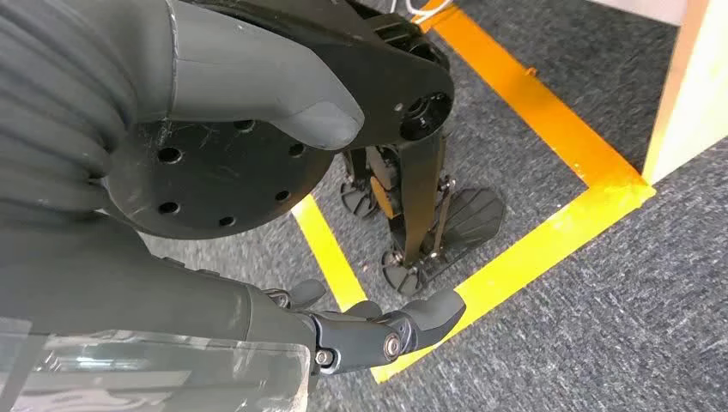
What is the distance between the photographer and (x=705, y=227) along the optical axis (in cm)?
48.6

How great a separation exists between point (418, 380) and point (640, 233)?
1.357ft

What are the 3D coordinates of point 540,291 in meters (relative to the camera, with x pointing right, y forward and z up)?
(0.275, 0.571, -0.125)

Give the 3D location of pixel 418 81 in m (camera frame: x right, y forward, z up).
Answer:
(0.040, 0.265, 0.093)

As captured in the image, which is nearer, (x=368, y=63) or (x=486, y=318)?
(x=368, y=63)

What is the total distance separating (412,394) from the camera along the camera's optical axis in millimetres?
633

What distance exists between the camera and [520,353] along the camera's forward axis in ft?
1.85

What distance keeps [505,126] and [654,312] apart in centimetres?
36.3

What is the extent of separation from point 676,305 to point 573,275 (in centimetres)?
12.2

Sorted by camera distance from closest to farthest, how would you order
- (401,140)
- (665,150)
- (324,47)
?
(324,47) → (401,140) → (665,150)

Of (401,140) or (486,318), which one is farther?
(486,318)

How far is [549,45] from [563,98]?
113 mm

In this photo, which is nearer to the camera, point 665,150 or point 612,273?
point 665,150

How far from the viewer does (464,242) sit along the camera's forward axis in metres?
0.64

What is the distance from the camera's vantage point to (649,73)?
0.56 meters

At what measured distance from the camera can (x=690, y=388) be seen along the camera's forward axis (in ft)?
1.50

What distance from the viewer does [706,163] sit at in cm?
50.1

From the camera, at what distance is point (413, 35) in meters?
0.28

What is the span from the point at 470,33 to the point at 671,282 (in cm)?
56.4

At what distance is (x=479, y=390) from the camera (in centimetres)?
58.1

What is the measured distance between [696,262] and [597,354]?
0.18 m

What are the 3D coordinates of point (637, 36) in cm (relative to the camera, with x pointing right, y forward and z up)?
(43.9, 58.5, 27.9)

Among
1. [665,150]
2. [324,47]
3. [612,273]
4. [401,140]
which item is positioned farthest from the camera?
[612,273]
